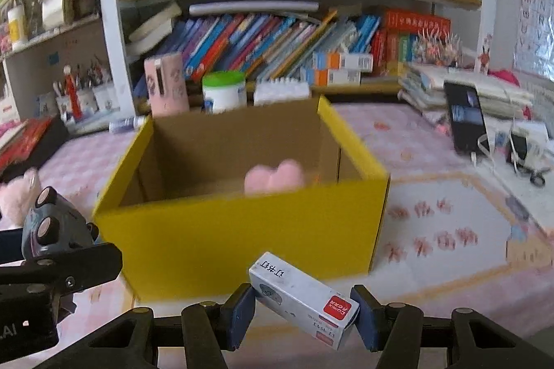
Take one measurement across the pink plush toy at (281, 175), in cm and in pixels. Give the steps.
Real size ≈ 7.5 cm
Endpoints: (244, 180), (303, 173)
Apparent size = √((303 − 244)² + (180 − 173)²) = 59 px
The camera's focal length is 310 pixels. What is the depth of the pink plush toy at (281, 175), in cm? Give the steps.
Depth = focal length × real size ÷ apparent size = 310 × 7.5 ÷ 59 = 39.4 cm
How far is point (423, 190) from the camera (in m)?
0.435
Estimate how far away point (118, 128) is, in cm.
61.4
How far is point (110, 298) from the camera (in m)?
0.282
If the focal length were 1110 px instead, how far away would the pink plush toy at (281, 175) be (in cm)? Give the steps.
Depth = focal length × real size ÷ apparent size = 1110 × 7.5 ÷ 59 = 141.1 cm
